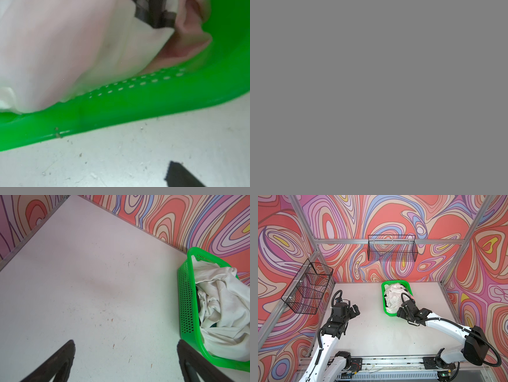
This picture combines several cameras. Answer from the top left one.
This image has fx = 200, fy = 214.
(1) Depth comparison between the surface at column 82, row 4 and the surface at column 109, row 185: which is farther?
Solution: surface at column 109, row 185
(2) Which has the larger distance to the camera, the white t-shirts located at column 53, row 8 or the surface at column 123, row 49?
Solution: surface at column 123, row 49
(3) Which lies at a shorter distance from the camera: the surface at column 124, row 144 or the surface at column 116, row 89?
Solution: surface at column 116, row 89
(4) Which one is deeper in the image, the surface at column 160, row 7 or the surface at column 93, row 118?
Solution: surface at column 160, row 7
(5) Can you measure the white t-shirts located at column 53, row 8 to the surface at column 109, row 185? Use cm. Just the number.
Solution: 19.0
